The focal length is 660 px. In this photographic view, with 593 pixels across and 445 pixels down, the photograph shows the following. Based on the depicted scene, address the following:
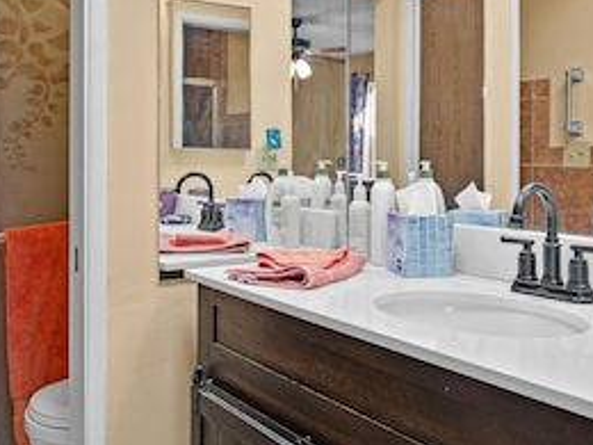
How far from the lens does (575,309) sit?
1.26 metres

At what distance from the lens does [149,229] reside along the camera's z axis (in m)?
1.59

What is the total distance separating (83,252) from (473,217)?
93 centimetres

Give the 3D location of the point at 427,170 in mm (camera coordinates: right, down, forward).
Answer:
(340, -145, 1780)

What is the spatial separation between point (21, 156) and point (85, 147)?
1000mm

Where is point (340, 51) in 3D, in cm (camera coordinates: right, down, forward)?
(13, -51, 195)

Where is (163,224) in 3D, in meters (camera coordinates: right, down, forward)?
(-0.34, 0.00, 1.63)

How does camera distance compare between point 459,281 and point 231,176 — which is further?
point 231,176

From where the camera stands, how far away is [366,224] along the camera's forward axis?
1786 mm

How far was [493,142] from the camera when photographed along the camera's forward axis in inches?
64.1

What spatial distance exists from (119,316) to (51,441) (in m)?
0.66

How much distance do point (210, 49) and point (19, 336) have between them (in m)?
1.22

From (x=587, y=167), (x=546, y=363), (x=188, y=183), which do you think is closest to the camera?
(x=546, y=363)

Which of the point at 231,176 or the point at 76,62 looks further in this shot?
the point at 231,176

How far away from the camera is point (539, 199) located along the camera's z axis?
4.98 ft

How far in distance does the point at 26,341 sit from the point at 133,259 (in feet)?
2.94

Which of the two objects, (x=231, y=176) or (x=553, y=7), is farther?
(x=231, y=176)

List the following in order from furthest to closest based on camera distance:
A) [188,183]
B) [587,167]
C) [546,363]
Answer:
1. [188,183]
2. [587,167]
3. [546,363]

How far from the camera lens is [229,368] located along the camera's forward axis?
1.45m

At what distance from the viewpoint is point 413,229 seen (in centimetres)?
157

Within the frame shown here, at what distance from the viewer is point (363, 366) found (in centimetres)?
110

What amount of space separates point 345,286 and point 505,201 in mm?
447

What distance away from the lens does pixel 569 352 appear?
0.97 metres
